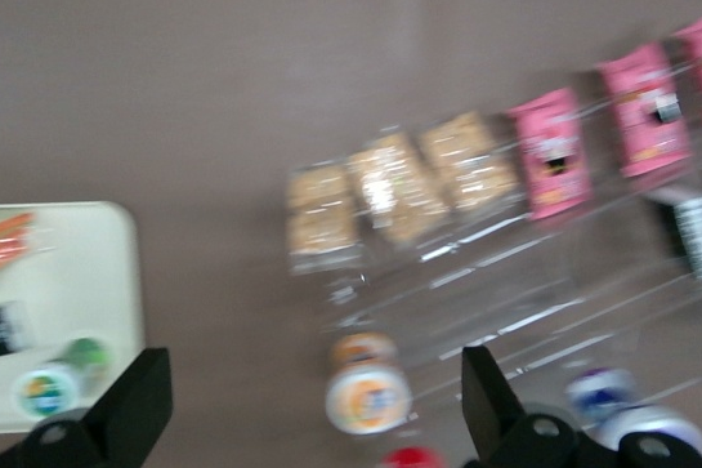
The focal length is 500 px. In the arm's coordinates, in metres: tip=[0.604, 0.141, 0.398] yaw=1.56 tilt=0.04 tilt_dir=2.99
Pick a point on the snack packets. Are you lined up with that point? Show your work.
Snack packets: pixel (385, 187)
Where the gripper would land: (343, 199)
Error right in the picture ≈ 0.045 m
Error up in the picture ≈ 0.011 m
Picture right, in the arm's axes = (cos(yaw), sin(yaw)) = (cos(1.56), sin(1.56)) = (0.011, 1.000)
Picture up, in the arm's axes = (-sin(yaw), cos(yaw)) = (-1.000, 0.011)
Move = error right × picture right + error up × picture up = 0.045 × (0.011, 1.000) + 0.011 × (-1.000, 0.011) = (-0.011, 0.045) m
New position = tip + move = (0.604, 0.141) + (-0.011, 0.045) = (0.593, 0.186) m
Length of the move = √((-0.011)² + 0.045²) = 0.046 m
Lined up (within 0.02 m)? 0.046 ≥ 0.02, so no
